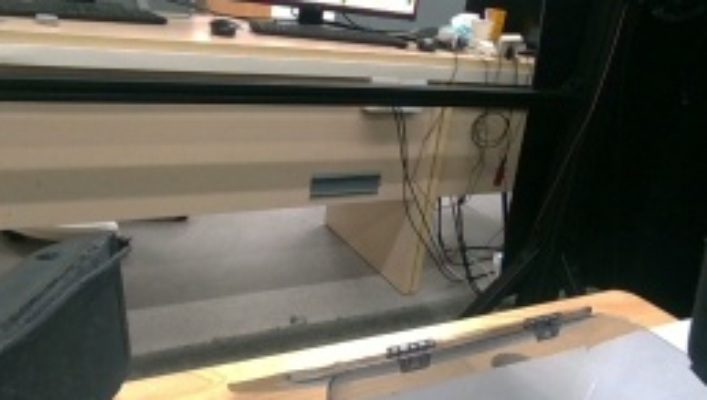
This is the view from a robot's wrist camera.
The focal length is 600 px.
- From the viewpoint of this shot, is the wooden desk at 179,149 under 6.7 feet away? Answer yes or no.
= yes
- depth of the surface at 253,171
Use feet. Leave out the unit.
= 4.9
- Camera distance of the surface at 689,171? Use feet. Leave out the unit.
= 4.7
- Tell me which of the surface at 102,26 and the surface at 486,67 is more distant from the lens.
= surface at 486,67
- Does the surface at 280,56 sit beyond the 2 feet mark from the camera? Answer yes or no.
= yes
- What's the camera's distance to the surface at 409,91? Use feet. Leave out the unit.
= 4.0
